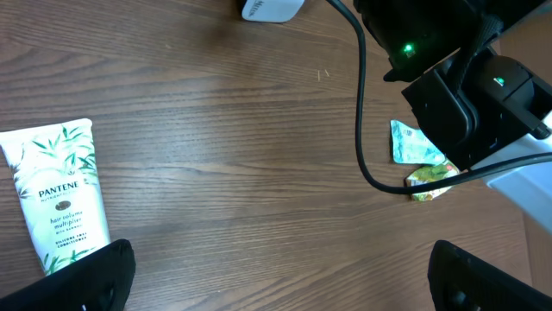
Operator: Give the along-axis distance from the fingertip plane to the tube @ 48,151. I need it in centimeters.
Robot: 17.1 cm.
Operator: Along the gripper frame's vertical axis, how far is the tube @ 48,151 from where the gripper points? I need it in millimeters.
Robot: Down by 41 mm.
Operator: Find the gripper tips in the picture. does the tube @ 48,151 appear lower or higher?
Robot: Higher.
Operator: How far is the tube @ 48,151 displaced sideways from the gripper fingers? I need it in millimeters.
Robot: Left by 220 mm.
